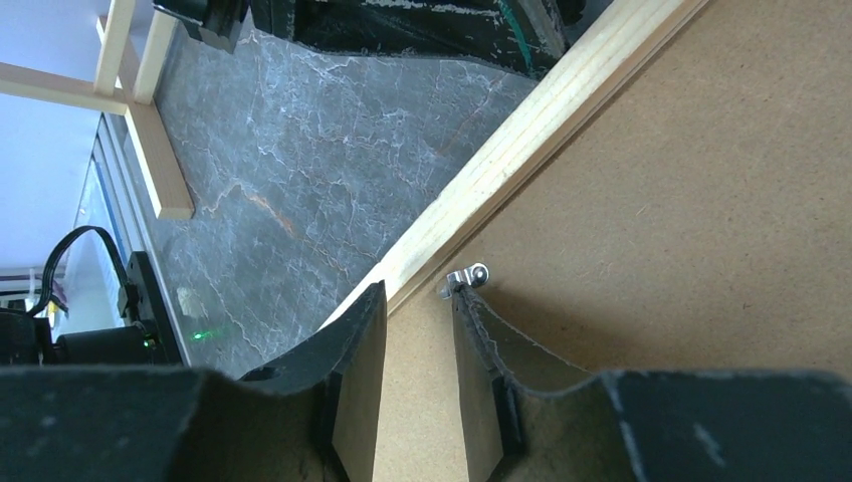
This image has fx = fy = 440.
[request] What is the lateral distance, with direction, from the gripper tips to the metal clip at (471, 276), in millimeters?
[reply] Right 18mm.
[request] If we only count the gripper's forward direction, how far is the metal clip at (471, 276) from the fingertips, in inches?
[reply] 0.2in.
